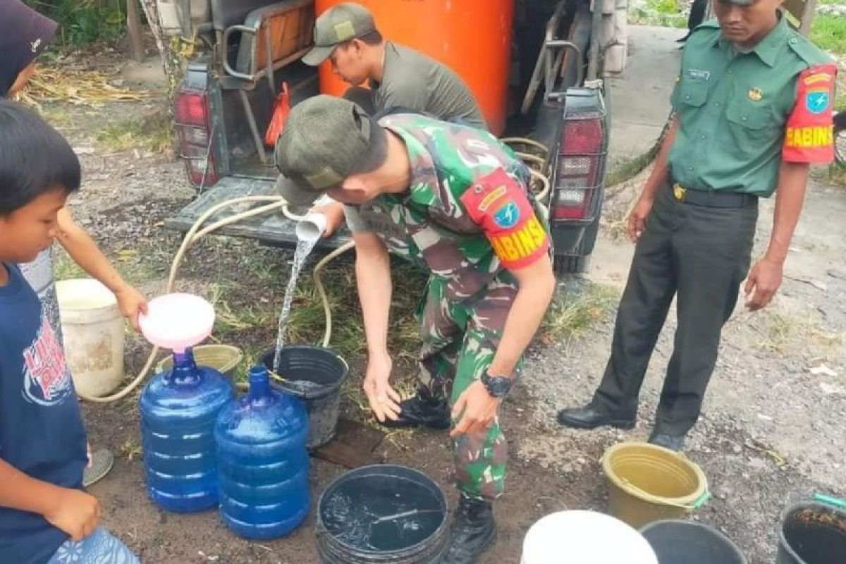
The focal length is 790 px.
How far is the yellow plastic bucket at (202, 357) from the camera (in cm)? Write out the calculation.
Opposite edges: (157, 361), (239, 363)
Physical size ≈ 36.6 cm
Size in pixels = sqrt((239 - 157)^2 + (363 - 361)^2) = 82 px
Depth = focal length * physical size / size in pixels = 790 * 36.6 / 82 = 352.6 cm
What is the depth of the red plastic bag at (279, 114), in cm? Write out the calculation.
Opposite edges: (288, 85), (265, 146)
Physical size ≈ 37.4 cm
Size in pixels = sqrt((288 - 265)^2 + (146 - 85)^2) = 65 px
Depth = focal length * physical size / size in pixels = 790 * 37.4 / 65 = 454.6 cm
